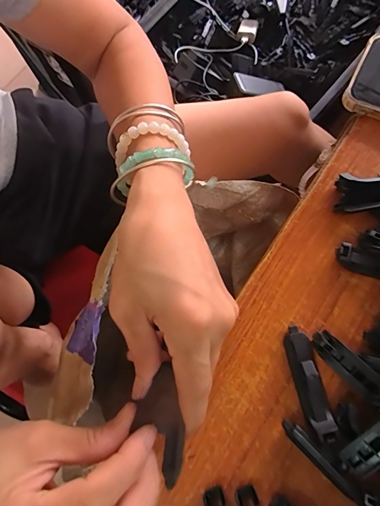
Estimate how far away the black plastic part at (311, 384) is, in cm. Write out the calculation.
Opposite edges: (290, 326), (327, 442)
Actual span: about 8.6 cm
Apparent span = sqrt((327 - 290)^2 + (442 - 326)^2) = 122 px
Focal length: about 330 px
Distance = focal length * actual span / apparent span = 330 * 8.6 / 122 = 23.3 cm
